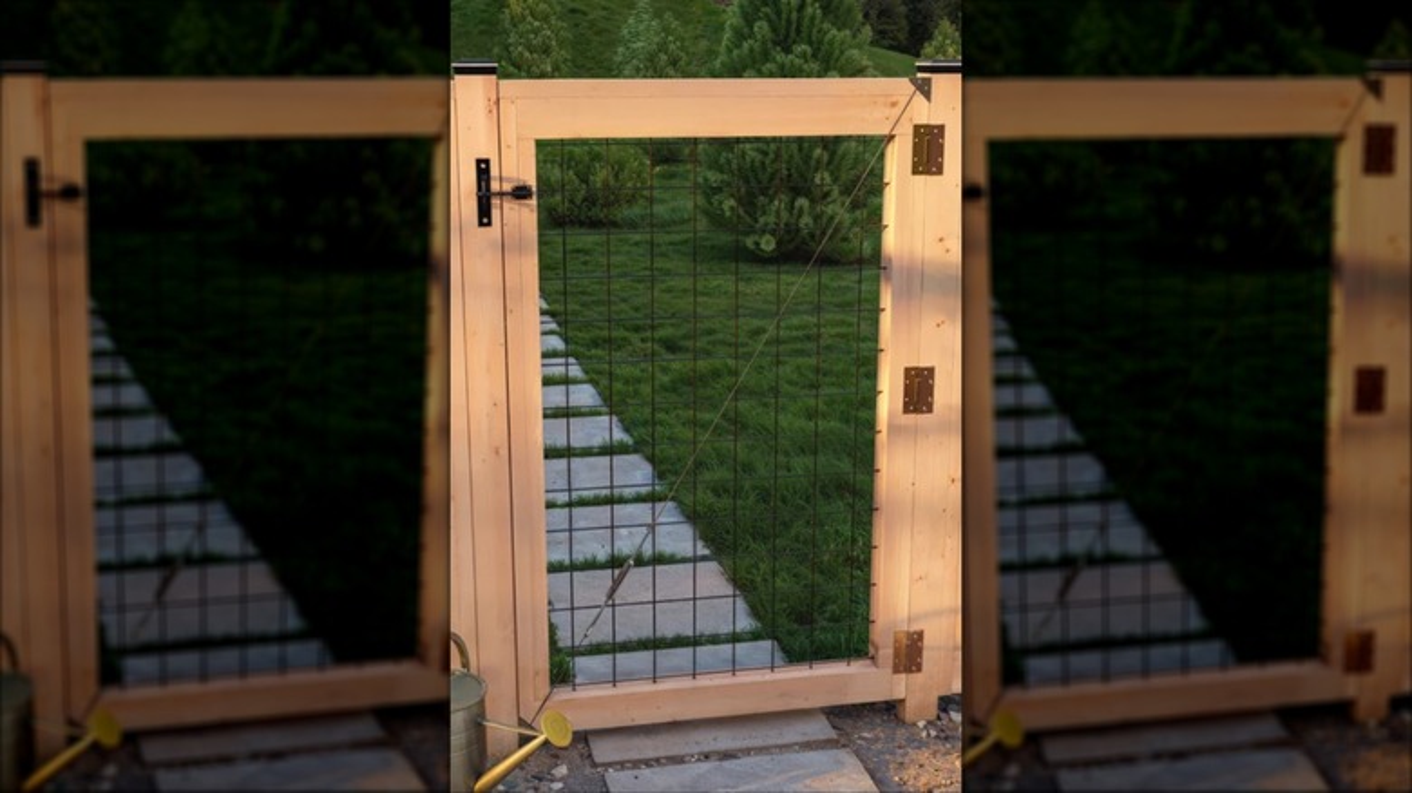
How long is the wooden fence post at pixel 478,411, as best you can tell, in meters? A rough figure will do. Leave out the unit.

1.4

In this picture, how far from the camera is the wooden fence post at pixel 478,411, in meters? A rough figure will do. Leave out the unit.

4.8

